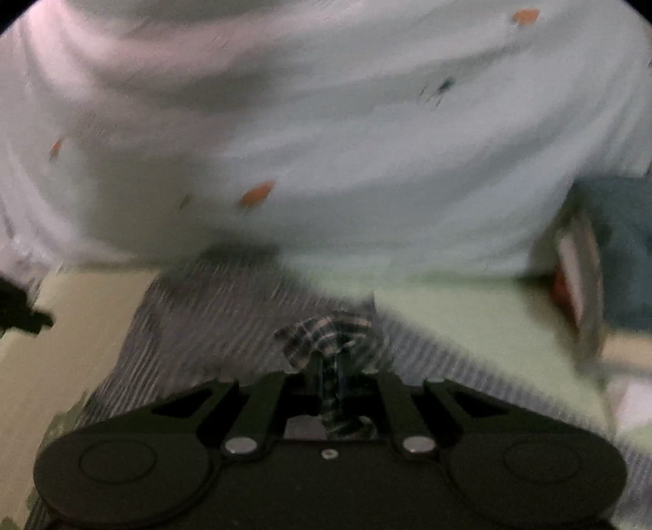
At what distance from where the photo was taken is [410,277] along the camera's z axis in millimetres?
509

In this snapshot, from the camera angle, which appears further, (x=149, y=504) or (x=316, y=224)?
(x=316, y=224)

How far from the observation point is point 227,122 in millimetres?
348

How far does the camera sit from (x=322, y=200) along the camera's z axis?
1.365 ft

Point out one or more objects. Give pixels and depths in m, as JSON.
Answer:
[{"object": "light blue carrot-print sheet", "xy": [367, 142], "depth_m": 0.359}, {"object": "checked garment", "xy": [228, 326], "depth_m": 0.363}]

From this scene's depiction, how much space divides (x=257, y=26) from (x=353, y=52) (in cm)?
13.1

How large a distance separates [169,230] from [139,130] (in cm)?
18.9

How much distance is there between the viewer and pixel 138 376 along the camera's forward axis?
0.274 metres

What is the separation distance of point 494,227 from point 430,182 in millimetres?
134

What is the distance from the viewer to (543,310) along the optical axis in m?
0.413

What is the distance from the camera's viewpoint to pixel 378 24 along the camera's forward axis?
0.266 m

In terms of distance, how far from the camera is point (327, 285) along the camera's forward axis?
0.499m

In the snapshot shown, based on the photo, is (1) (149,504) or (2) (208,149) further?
(2) (208,149)

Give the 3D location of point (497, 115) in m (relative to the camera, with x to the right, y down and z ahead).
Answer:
(0.221, -0.219, 0.312)

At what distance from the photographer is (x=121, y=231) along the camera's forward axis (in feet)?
1.615

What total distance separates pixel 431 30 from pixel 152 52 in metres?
0.389

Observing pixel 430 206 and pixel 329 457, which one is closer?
pixel 329 457

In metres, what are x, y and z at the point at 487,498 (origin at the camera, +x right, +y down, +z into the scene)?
(0.026, 0.037, 0.036)
